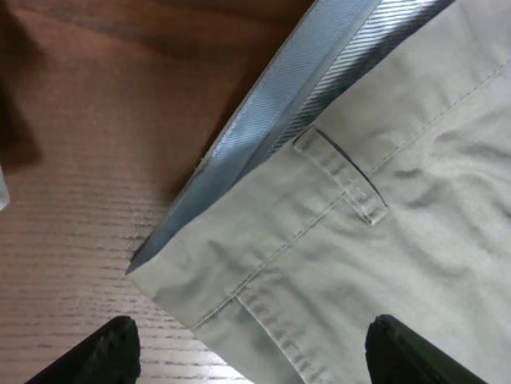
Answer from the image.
What's the approach distance from the fingertips to the fabric at pixel 484,129 (millimetres)?
Answer: I'd say 100 mm.
Gripper needs to go left or right to reach the fabric at pixel 484,129?
Answer: Right, no doubt.
Give the vertical distance between the gripper's pointing direction and the fabric at pixel 484,129 in the hand-mounted camera view. (in millimetres)
Answer: The fabric at pixel 484,129 is 22 mm up.
